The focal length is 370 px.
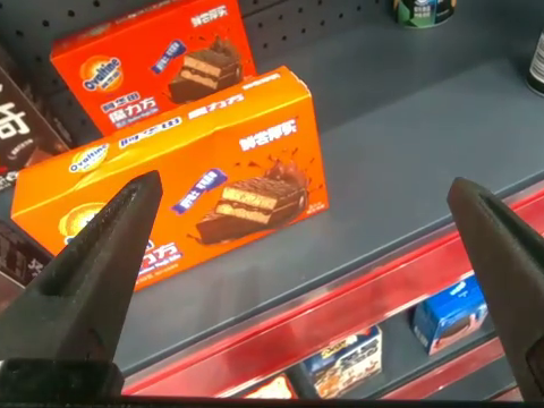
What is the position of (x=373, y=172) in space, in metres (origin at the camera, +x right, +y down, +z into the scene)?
(0.082, -0.025, 0.299)

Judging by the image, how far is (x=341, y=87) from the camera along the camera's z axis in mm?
381

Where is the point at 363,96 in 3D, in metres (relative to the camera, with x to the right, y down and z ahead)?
(0.090, -0.105, 0.365)

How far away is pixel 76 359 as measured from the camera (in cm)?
7.3

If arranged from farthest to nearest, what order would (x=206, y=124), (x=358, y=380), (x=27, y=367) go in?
1. (x=358, y=380)
2. (x=206, y=124)
3. (x=27, y=367)

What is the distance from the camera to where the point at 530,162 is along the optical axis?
0.274 metres

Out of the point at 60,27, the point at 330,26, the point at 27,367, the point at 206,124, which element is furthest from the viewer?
the point at 330,26

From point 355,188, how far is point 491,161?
0.105 meters

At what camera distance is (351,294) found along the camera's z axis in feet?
0.808

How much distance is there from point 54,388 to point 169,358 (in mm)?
188

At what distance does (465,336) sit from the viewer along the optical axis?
0.591m

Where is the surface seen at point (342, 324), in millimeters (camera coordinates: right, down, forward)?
(49, 83, 253)

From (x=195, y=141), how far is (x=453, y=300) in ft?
1.500

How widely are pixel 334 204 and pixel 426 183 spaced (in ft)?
0.235

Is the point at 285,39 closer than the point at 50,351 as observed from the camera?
No

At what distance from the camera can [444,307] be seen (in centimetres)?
50.9

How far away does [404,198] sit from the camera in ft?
0.909

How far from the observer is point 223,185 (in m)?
0.233

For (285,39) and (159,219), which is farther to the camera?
(285,39)

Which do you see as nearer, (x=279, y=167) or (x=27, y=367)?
(x=27, y=367)

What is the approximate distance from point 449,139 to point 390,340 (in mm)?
423

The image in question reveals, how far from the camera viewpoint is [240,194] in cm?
24.3
